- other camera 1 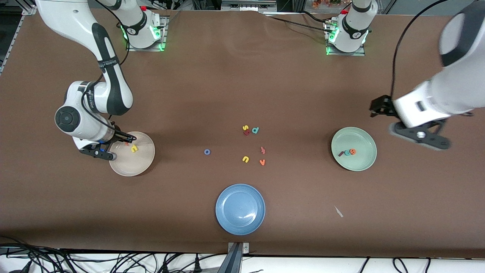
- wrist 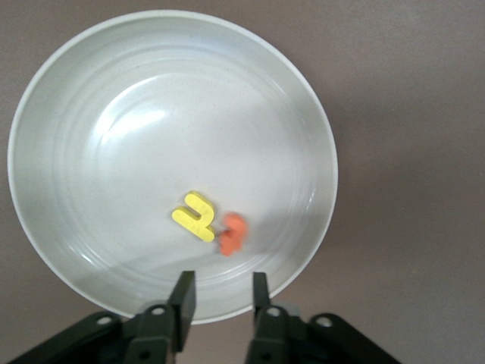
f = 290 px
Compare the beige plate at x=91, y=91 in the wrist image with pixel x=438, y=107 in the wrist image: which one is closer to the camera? the beige plate at x=91, y=91 in the wrist image
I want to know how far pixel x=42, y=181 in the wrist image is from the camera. 18cm
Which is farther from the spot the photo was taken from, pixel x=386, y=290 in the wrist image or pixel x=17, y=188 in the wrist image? pixel x=386, y=290 in the wrist image
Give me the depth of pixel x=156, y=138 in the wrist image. 19cm
